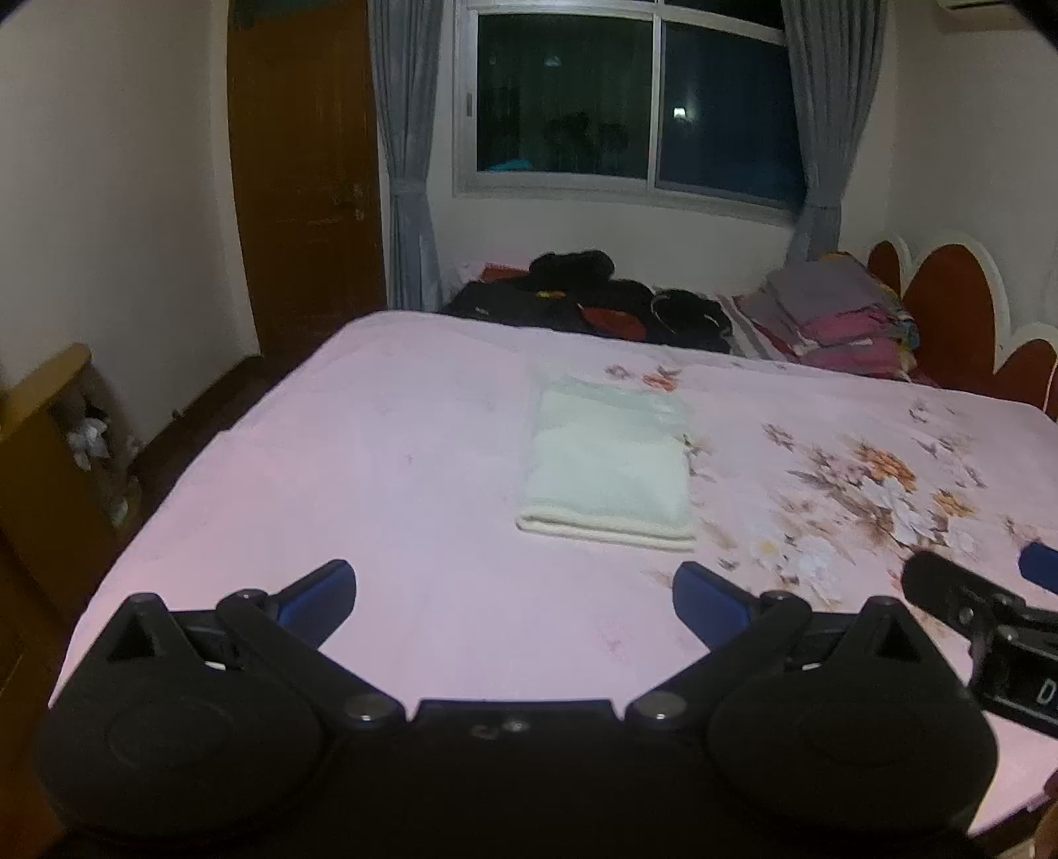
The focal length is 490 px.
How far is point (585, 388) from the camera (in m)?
0.721
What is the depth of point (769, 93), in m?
1.567
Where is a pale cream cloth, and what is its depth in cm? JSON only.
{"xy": [605, 463], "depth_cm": 56.4}
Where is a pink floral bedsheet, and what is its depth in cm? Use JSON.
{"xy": [396, 463], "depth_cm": 56.1}
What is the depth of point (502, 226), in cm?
207.3
